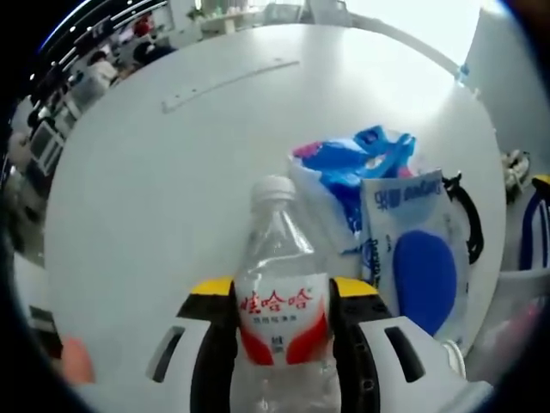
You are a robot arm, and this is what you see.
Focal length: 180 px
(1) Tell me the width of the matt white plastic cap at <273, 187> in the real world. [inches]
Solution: 0.6 in
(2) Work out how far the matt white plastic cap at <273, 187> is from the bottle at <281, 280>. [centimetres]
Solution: 5.9 cm
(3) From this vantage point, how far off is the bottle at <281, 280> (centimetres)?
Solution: 8.4 cm
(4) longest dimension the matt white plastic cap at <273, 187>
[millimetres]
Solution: 28 mm
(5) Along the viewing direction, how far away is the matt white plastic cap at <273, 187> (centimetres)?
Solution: 11.7 cm
